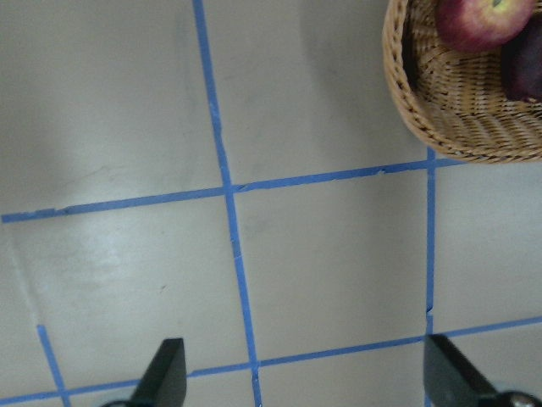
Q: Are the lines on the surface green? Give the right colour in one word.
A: Blue
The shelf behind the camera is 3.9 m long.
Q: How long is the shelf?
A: 3.9 m long
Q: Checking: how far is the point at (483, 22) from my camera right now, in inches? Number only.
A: 13.6
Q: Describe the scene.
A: A pale tiled surface is crossed by blue lines that form a grid. A woven basket holding dark reddish, rounded items sits at the top right. Dark gripper fingers show at the bottom edge.
